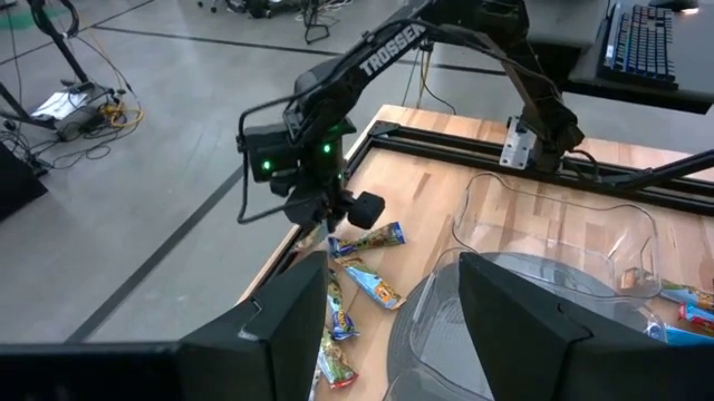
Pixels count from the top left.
Operator: How far from the camera would you say point (136, 226) is? (Unit: mm) Answer in a sentence.
Robot: The camera is 1939 mm from point (136, 226).
Operator: When you look at this photo, can you tell me which of the two, point (647, 313) or point (191, 82), is positioned farther away from the camera that took it? Answer in a sentence.
Robot: I'd go with point (191, 82).
Operator: Give me the depth of point (579, 42). (Unit: mm) Tell me briefly.
Robot: Approximately 841 mm.
Operator: Which sits further from the lens, point (379, 246) or point (463, 71)? Answer in a sentence.
Robot: The farther one is point (463, 71).
Operator: What's the distance to point (637, 214) from the camera position? (Unit: mm) Tell me briefly.
Robot: Estimated at 629 mm.
